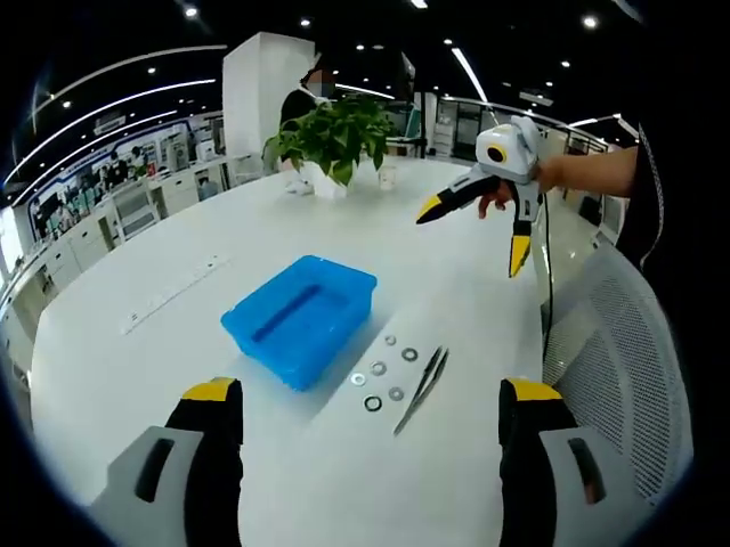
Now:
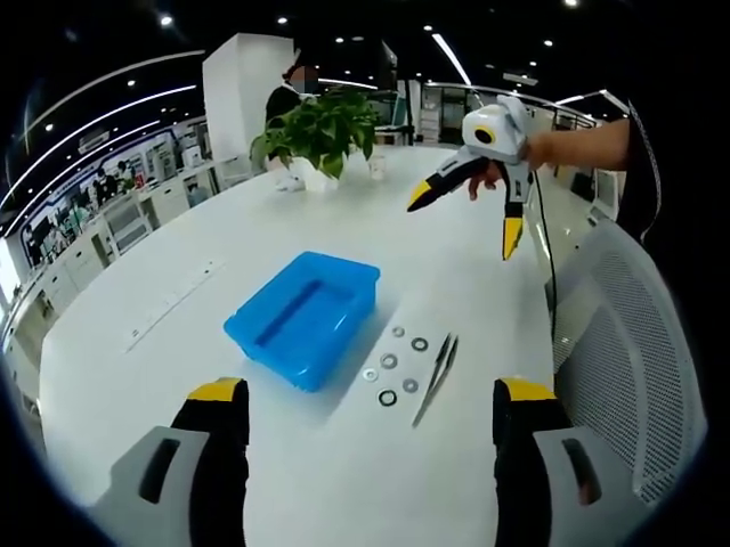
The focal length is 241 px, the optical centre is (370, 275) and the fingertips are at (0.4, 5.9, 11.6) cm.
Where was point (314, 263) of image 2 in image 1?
[314, 267]
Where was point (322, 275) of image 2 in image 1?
[321, 279]
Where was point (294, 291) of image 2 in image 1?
[293, 292]
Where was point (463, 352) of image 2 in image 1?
[453, 365]
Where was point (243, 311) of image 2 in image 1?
[241, 307]
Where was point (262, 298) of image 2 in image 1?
[261, 296]
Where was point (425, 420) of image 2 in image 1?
[408, 427]
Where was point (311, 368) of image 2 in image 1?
[302, 368]
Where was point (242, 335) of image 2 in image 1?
[238, 330]
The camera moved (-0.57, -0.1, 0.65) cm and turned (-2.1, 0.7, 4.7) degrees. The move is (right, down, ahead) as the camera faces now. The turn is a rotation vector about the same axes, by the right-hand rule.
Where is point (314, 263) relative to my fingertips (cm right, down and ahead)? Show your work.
In image 1: (314, 267)
Lens distortion: small
With the camera's turn undone = (314, 267) rotated by (2.1, -0.7, -4.7) degrees = (310, 263)
Parallax in x = 310 - 314 = -4 px, too small to triangulate
Depth: about 34.0 cm
Right of the camera = (x - centre x) * depth / focal length = (314 - 370) * 34.0 / 241 = -7.9 cm
Down from the camera = (y - centre y) * depth / focal length = (263 - 275) * 34.0 / 241 = -1.7 cm
Offset = (right, down, depth) - fingertips = (-7.9, -1.7, 34.0) - (0.4, 5.9, 11.6) = (-8.3, -7.6, 22.4) cm
If I closed now, would that point be between the fingertips? no
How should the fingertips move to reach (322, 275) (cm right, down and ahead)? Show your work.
In image 1: (321, 279)
Lens distortion: small
With the camera's turn undone = (321, 279) rotated by (2.1, -0.7, -4.7) degrees = (318, 274)
Parallax in x = 318 - 322 = -4 px, too small to triangulate
Depth: about 34.7 cm
Right of the camera = (x - centre x) * depth / focal length = (322 - 370) * 34.7 / 241 = -6.9 cm
Down from the camera = (y - centre y) * depth / focal length = (275 - 275) * 34.7 / 241 = 0.0 cm
Offset = (right, down, depth) - fingertips = (-6.9, 0.0, 34.7) - (0.4, 5.9, 11.6) = (-7.3, -5.9, 23.1) cm
If I closed now, would that point be between the fingertips? no
